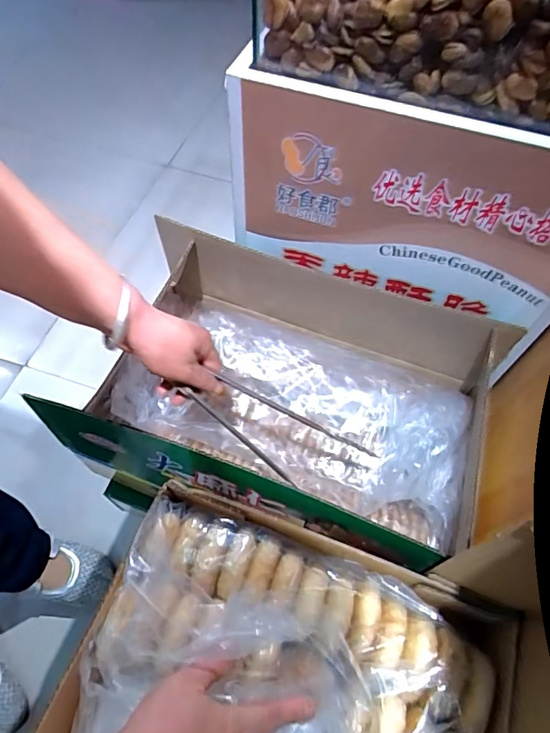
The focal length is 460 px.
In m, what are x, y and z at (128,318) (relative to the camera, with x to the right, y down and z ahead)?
(-0.129, -0.043, 0.403)

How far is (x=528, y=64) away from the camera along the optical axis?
363mm

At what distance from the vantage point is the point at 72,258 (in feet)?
1.204

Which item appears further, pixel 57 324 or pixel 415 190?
pixel 57 324

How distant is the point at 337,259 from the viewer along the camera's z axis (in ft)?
1.875

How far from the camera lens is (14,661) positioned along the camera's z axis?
0.784 m

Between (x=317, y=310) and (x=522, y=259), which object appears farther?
(x=317, y=310)

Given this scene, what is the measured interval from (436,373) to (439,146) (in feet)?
1.110

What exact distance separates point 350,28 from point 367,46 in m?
0.021

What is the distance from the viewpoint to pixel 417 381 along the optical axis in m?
0.660

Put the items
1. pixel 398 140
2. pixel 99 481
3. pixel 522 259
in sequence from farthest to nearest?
pixel 99 481 > pixel 522 259 > pixel 398 140

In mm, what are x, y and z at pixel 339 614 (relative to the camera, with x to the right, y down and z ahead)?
(57, 218, 400)

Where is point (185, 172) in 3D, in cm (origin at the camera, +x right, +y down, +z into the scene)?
(-28.6, -62.2, 146.2)

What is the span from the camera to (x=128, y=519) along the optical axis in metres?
0.913

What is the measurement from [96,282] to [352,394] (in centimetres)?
37.5

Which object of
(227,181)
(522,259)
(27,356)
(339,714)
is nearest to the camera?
(339,714)

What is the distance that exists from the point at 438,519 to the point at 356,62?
48.0 centimetres

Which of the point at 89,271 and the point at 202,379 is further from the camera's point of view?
the point at 202,379

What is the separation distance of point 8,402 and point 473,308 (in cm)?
96.4

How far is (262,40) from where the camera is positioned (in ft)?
1.380

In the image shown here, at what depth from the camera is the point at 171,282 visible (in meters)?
0.734

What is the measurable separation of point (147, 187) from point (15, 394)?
788mm

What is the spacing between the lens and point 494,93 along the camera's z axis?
0.387 m
